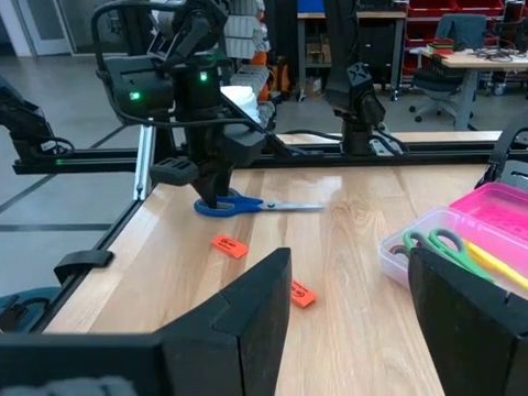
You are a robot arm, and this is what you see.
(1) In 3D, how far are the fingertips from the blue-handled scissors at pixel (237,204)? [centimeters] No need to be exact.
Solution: 44 cm
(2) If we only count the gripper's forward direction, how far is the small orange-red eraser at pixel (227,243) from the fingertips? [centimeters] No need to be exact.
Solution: 31 cm
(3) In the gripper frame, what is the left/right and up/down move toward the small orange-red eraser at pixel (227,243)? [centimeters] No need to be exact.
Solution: left 12 cm, down 16 cm
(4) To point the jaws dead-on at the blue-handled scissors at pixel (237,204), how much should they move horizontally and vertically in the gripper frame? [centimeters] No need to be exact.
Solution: left 13 cm, down 14 cm
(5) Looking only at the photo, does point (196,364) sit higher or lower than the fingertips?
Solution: lower
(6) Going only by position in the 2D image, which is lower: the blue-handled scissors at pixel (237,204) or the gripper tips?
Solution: the gripper tips
